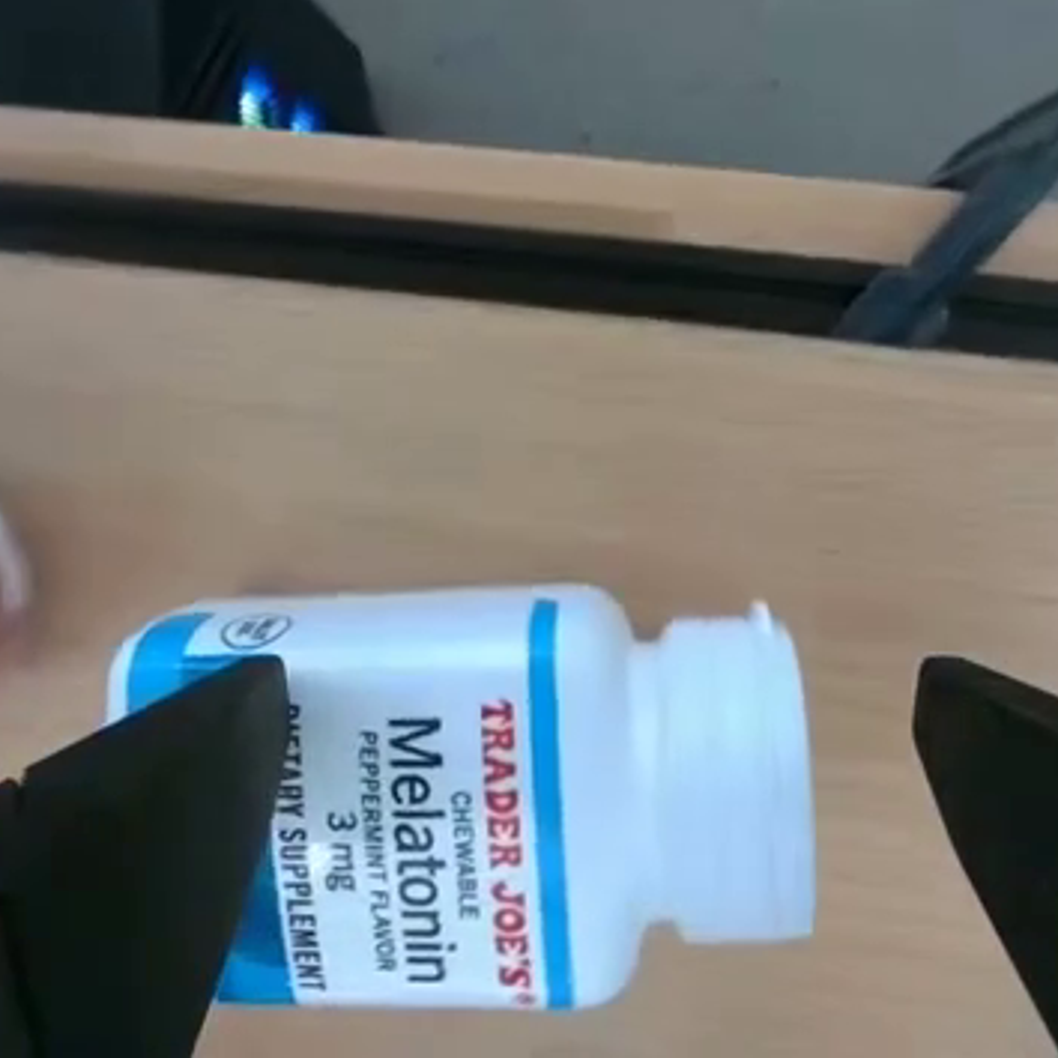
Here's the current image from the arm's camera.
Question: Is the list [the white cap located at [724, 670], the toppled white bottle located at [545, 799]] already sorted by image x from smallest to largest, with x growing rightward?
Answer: No

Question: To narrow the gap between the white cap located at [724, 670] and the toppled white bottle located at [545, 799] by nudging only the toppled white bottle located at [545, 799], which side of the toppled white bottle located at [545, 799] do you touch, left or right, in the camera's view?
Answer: Left

